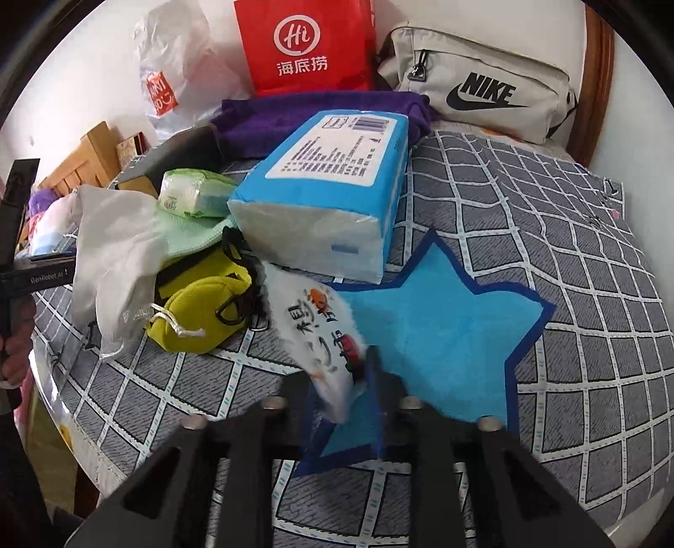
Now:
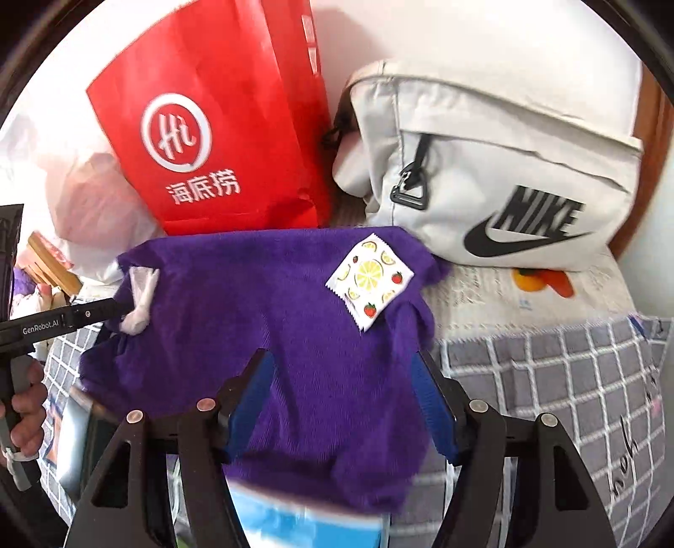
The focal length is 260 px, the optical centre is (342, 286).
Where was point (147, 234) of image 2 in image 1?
[242, 97]
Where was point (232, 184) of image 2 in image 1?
[323, 64]
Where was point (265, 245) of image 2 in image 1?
[335, 97]
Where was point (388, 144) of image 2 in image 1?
[408, 56]
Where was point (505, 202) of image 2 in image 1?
[466, 79]
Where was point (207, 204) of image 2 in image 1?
[300, 76]
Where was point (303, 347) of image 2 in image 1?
hidden
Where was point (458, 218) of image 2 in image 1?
[442, 87]
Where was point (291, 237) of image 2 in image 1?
[352, 92]
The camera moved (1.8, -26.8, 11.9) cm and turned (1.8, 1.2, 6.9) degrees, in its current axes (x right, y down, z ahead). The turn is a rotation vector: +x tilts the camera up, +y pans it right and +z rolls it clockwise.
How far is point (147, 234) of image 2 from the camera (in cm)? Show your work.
Same point in image 1: (242, 97)
Lens distortion: too large to triangulate
Depth by eye ~ 28.5 cm
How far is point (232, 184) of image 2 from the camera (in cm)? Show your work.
Same point in image 1: (323, 64)
Lens distortion: too large to triangulate
Depth by eye ~ 21.5 cm
